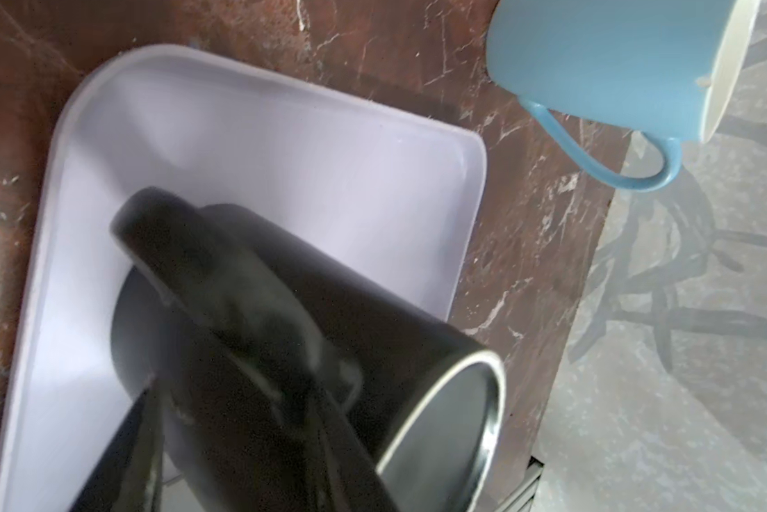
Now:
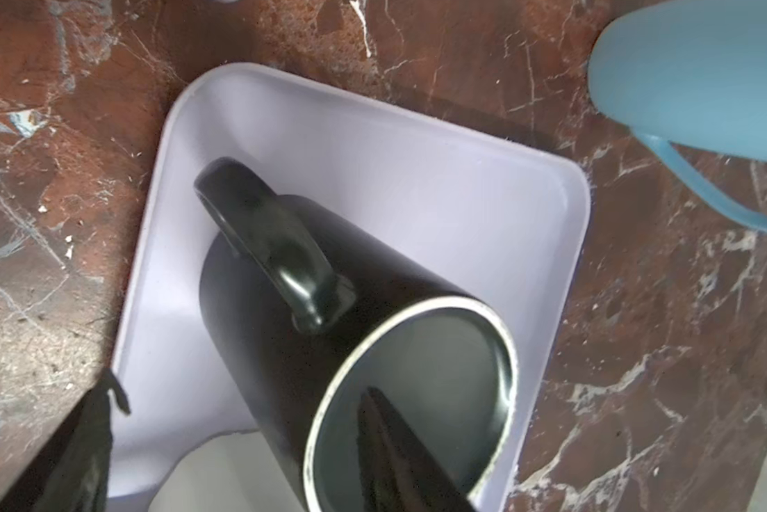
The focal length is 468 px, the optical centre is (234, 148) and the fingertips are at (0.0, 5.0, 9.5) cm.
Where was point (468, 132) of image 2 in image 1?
[395, 112]
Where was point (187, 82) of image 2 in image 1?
[83, 72]
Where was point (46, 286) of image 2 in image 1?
out of view
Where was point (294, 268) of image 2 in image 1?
[284, 354]
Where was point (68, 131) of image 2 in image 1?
out of view
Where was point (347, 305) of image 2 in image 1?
[355, 391]
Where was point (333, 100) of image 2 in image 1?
[272, 88]
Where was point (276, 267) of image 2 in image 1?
[254, 352]
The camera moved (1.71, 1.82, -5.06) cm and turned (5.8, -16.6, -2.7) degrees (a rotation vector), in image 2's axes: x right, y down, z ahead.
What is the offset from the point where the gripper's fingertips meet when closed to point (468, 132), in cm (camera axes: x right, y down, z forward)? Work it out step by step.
In image 1: (395, 112)
Lens distortion: small
Without the rotation = (395, 112) rotated by (-5.8, 16.6, 2.7) degrees = (569, 170)
Disparity in x = 569 - 468 = 101 px
Pixels from centre = 569 - 234 = 335 px
Depth = (focal length * move right - pixels from centre * move ahead) / disparity = (468 * 1.71 - 335 * (-5.06)) / 101 = (800.28 - (-1695.1)) / 101 = 2495.38 / 101 = 24.7 cm
Right of the camera = (x - centre x) * depth / focal length = (468 - 234) * 24.7 / 468 = 12.3 cm
Down from the camera = (y - centre y) * depth / focal length = (132 - 148) * 24.7 / 468 = -0.8 cm
Offset = (right, down, depth) - fingertips = (12.3, -0.8, 24.7) - (0.0, 5.0, 9.5) = (12.3, -5.8, 15.2) cm
Between the fingers? no
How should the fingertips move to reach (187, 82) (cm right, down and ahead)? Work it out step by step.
In image 1: (83, 72)
Lens distortion: small
Without the rotation = (83, 72) rotated by (-5.8, 16.6, 2.7) degrees = (227, 119)
Disparity in x = 227 - 187 = 40 px
Pixels from centre = 227 - 234 = -7 px
Depth = (focal length * move right - pixels from centre * move ahead) / disparity = (468 * 1.71 - (-7) * (-5.06)) / 40 = (800.28 - 35.42) / 40 = 764.86 / 40 = 19.1 cm
Right of the camera ~ -1.9 cm
Down from the camera ~ -2.5 cm
Offset = (right, down, depth) - fingertips = (-1.9, -2.5, 19.1) - (0.0, 5.0, 9.5) = (-1.9, -7.5, 9.6) cm
Between the fingers? no
